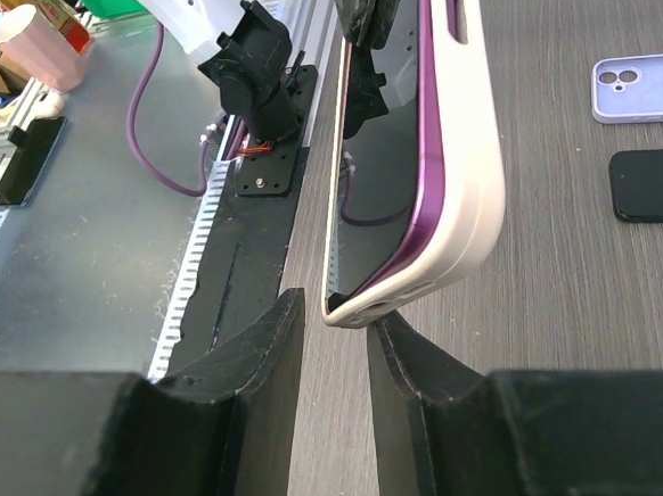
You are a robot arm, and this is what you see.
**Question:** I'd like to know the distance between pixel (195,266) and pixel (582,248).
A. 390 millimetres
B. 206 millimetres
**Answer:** A

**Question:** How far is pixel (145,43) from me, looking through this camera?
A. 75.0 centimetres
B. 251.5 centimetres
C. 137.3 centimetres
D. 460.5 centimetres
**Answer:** A

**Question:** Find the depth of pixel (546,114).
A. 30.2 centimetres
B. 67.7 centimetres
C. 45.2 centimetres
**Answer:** C

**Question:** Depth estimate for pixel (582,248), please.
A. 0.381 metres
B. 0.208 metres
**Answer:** A

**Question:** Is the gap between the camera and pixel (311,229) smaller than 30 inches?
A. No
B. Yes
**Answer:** B

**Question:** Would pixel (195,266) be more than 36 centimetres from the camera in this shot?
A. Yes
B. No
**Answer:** A

